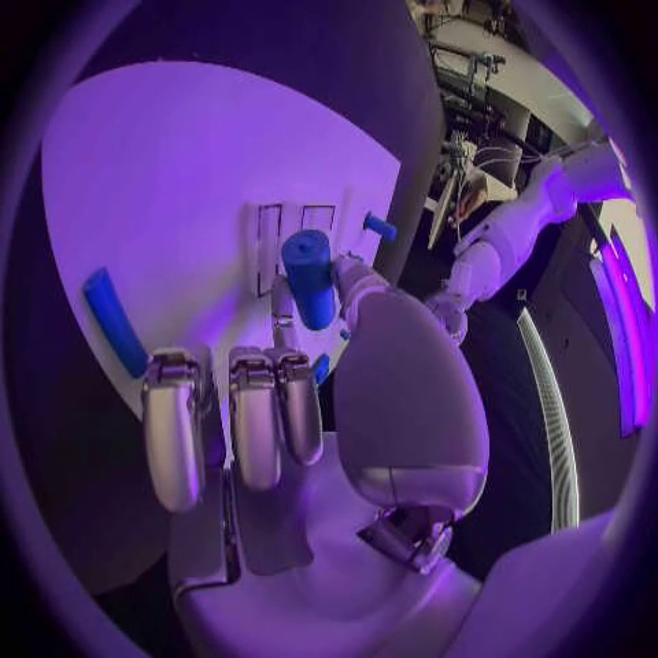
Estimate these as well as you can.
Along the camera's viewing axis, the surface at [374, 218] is 222 millimeters out.
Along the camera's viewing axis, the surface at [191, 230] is 83 millimeters out.
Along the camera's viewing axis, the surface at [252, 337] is 165 millimeters out.
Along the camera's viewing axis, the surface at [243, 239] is 113 millimeters out.
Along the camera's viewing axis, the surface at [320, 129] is 116 millimeters out.
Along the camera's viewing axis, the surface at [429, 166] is 414 millimeters out.
